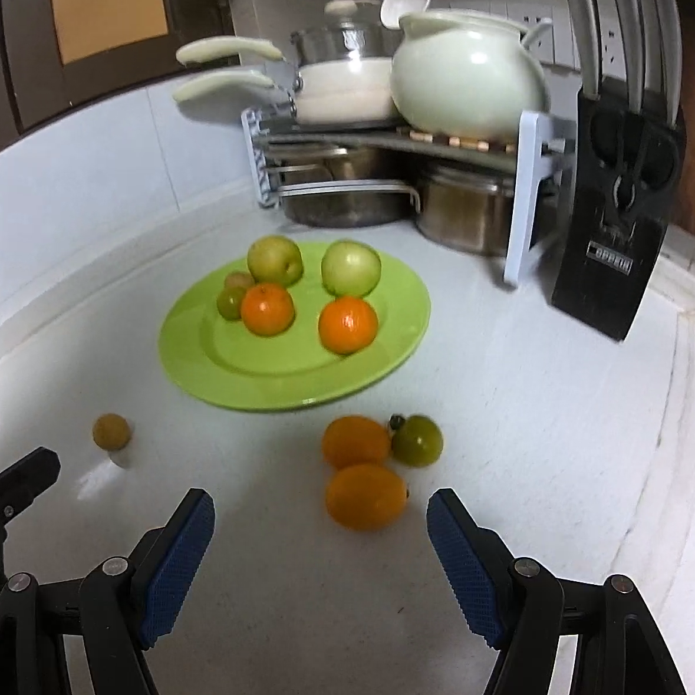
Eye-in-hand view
With fake shallow focus locked on the nearest part of the scene, which of the round orange fruit located at [346, 322] or the oval orange fruit located at [366, 497] would look softer?
the round orange fruit
If the robot turns its camera a little to the left, does the lime-green plate located at [228, 367] move toward the middle of the view?
yes
If you slide a card upward over the picture from the bottom, which of the oval orange fruit located at [366, 497] or the round orange fruit located at [346, 322] disappears later?
the round orange fruit
